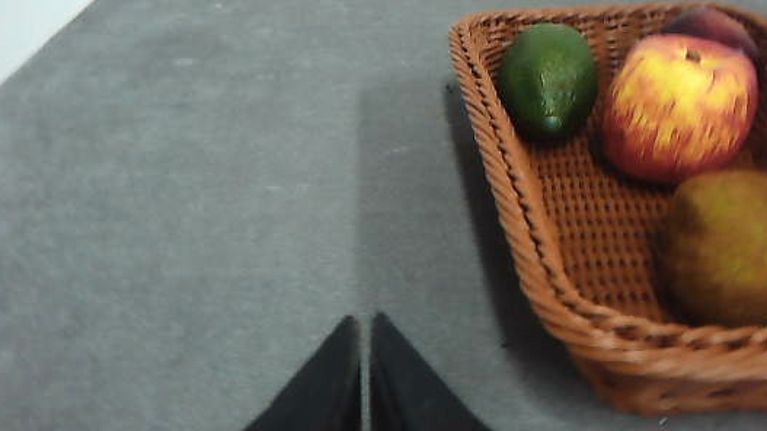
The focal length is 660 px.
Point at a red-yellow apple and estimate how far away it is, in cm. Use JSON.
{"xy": [678, 107], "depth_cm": 30.7}
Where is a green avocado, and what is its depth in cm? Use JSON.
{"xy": [547, 80], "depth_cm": 35.7}
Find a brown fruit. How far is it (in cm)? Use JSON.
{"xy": [741, 248], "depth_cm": 24.0}
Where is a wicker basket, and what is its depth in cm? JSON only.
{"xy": [552, 264], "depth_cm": 22.4}
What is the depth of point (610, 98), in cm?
33.3
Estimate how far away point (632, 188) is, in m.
0.348
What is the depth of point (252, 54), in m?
0.540
